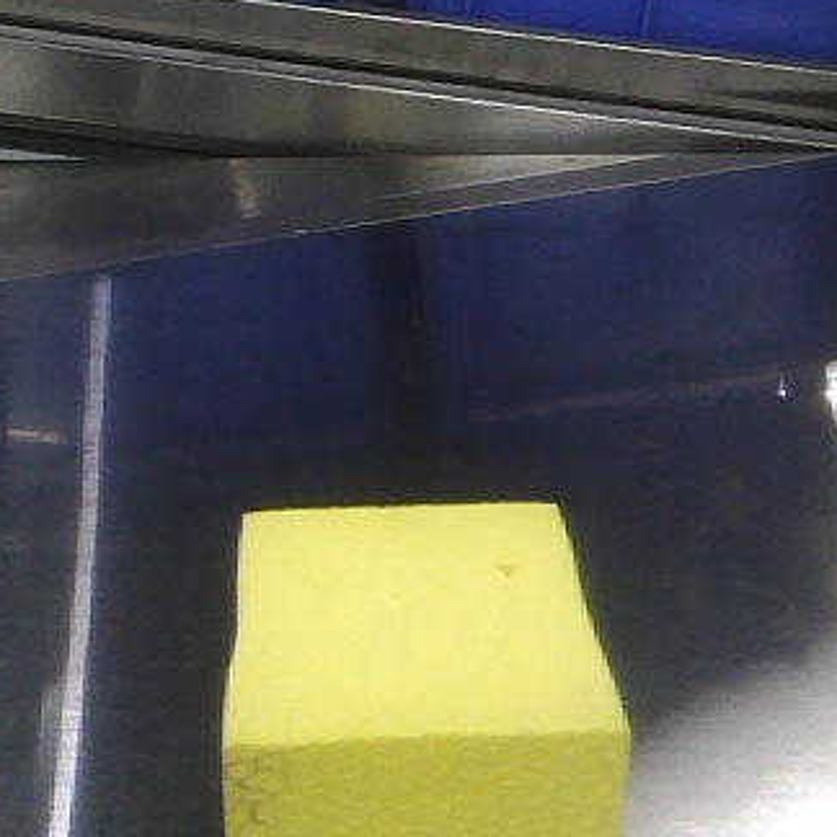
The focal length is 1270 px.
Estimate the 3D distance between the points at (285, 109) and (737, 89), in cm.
24.7
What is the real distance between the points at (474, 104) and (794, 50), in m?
0.187
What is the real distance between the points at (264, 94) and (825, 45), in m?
0.320
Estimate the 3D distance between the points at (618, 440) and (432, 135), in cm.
31.9
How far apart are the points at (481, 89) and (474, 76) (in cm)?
0.8
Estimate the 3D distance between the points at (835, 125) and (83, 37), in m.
0.416
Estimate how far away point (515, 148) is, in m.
0.669
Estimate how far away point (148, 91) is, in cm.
65.8
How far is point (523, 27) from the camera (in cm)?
71.1
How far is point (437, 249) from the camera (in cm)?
72.4
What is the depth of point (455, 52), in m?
0.693
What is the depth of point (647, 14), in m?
0.709
